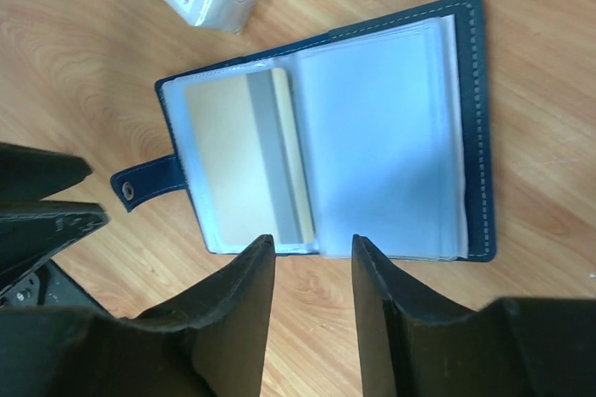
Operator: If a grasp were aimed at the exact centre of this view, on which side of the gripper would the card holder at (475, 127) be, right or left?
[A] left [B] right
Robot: [B] right
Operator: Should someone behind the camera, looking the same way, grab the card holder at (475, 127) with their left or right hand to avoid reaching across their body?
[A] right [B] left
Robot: [A] right
